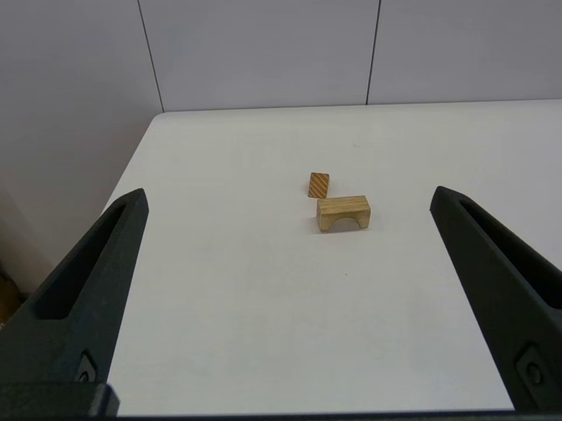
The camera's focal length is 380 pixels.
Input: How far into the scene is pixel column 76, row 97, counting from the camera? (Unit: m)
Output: Around 0.729 m.
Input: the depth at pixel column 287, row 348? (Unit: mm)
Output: Estimated at 349 mm.
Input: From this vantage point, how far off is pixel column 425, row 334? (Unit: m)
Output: About 0.360 m from the camera.
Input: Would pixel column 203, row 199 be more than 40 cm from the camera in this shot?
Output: yes
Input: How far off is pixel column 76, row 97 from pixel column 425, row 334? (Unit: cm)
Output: About 73.7 cm apart.
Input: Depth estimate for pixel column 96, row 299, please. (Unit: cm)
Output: 7.9 cm or so.
